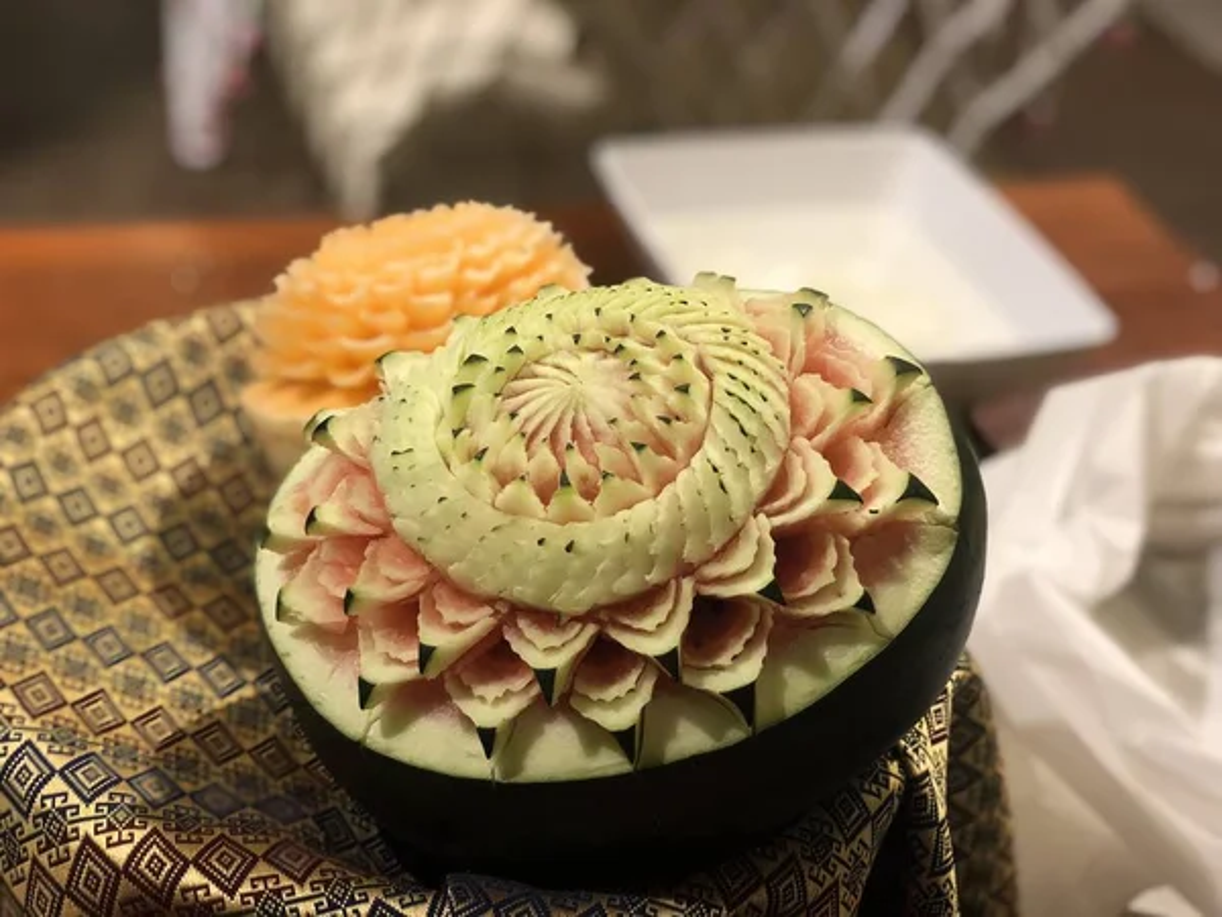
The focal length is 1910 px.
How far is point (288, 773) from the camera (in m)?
0.76
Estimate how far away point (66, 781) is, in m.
0.68
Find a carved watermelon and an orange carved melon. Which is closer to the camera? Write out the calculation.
Carved watermelon: pixel (620, 575), depth: about 59.8 cm
Orange carved melon: pixel (390, 304), depth: about 78.1 cm
Compare the depths: 59.8 < 78.1
Closer: carved watermelon
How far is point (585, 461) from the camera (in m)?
0.62
